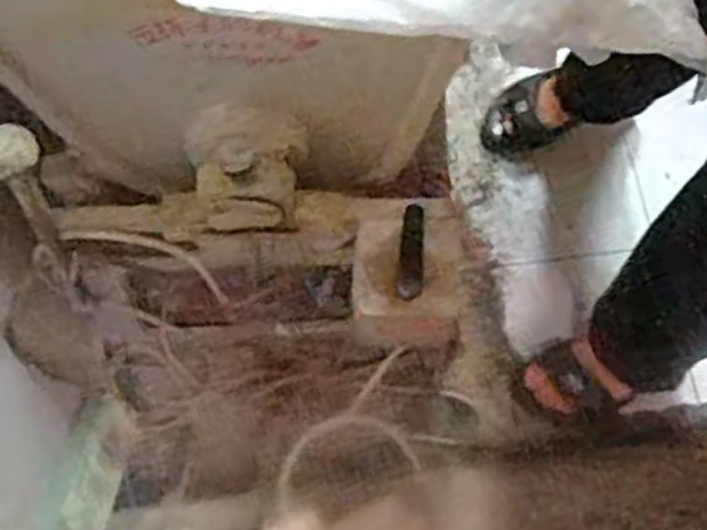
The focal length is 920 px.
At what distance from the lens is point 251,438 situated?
1.123 metres

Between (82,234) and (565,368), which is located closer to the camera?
(82,234)

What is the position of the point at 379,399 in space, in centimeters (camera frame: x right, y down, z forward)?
(3.3, 15.6, 112.2)

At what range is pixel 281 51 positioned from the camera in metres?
0.669

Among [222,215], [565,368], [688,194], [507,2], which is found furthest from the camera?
[565,368]

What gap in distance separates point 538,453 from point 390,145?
0.505 m

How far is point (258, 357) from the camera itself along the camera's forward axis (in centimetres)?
118.4

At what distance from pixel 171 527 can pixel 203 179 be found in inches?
17.08

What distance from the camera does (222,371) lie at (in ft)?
3.845

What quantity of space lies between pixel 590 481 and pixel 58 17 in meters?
0.750

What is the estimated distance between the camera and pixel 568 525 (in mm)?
1024

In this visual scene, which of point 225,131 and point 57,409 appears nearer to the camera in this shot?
point 225,131

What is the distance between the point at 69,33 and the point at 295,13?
179mm

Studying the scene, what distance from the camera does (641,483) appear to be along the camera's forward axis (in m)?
1.037

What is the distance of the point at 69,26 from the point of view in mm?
613

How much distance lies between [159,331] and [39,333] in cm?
13.6

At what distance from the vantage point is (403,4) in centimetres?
54.1

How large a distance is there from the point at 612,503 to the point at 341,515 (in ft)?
1.044

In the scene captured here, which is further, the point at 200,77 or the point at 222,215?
the point at 222,215

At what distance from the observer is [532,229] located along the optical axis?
124.9 cm

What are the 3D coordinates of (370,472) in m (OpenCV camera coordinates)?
(0.022, 0.233, 1.093)

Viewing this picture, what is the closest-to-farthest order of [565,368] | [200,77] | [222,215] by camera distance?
[200,77]
[222,215]
[565,368]

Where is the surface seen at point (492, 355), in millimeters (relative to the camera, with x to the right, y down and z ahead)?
(176, 111, 1166)
